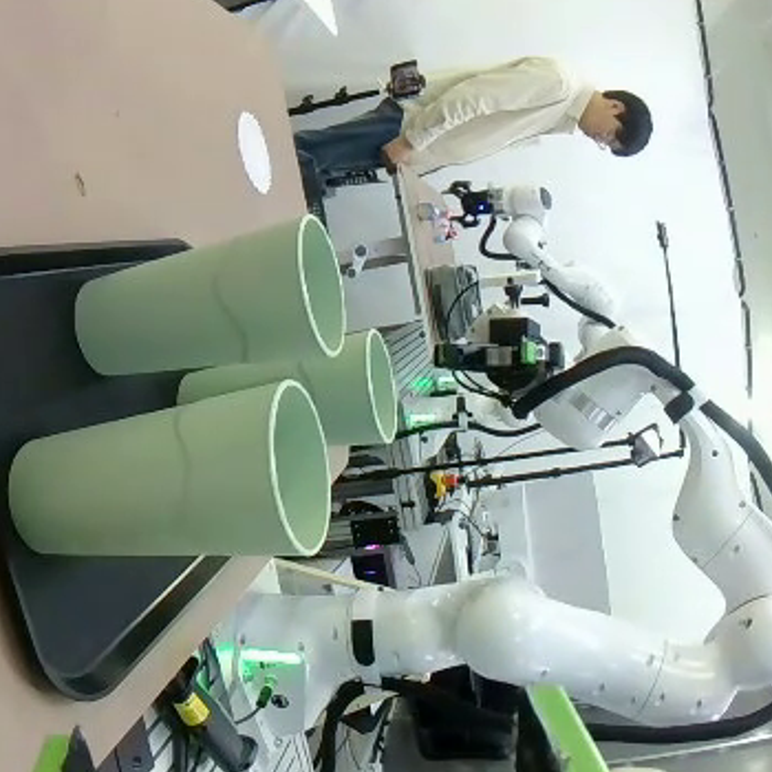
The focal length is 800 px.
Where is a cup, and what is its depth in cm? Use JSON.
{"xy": [250, 298], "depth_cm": 42.5}
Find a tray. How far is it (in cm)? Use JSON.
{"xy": [89, 616], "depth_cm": 46.0}
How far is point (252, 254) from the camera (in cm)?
42.6
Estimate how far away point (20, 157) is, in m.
0.443
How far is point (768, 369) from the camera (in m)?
3.925
